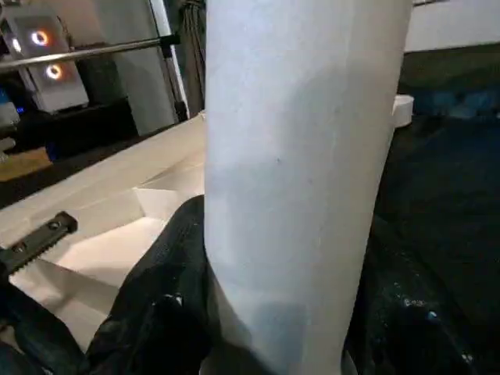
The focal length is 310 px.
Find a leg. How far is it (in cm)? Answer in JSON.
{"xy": [297, 156], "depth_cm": 5.9}
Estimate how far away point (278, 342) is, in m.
0.072
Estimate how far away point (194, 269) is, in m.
0.071
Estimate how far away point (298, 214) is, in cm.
6.3
